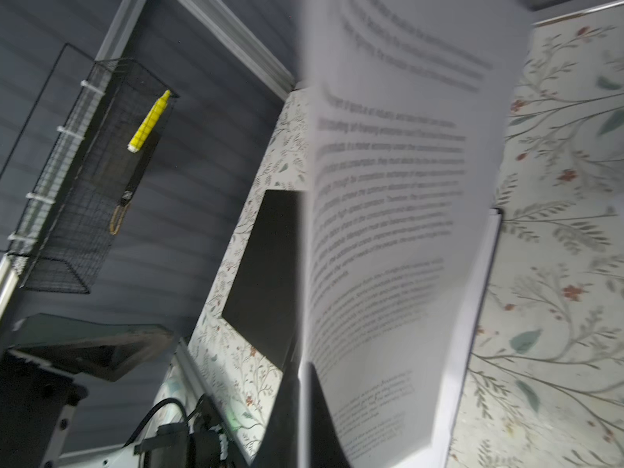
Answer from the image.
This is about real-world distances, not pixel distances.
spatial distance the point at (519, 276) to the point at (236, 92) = 69.6 cm.
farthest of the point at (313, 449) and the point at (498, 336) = The point at (498, 336).
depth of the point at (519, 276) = 28.6 cm.
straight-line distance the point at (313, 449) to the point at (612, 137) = 38.9 cm.
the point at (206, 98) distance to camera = 63.3 cm.
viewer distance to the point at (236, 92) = 67.9 cm.
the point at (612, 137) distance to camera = 27.1 cm.
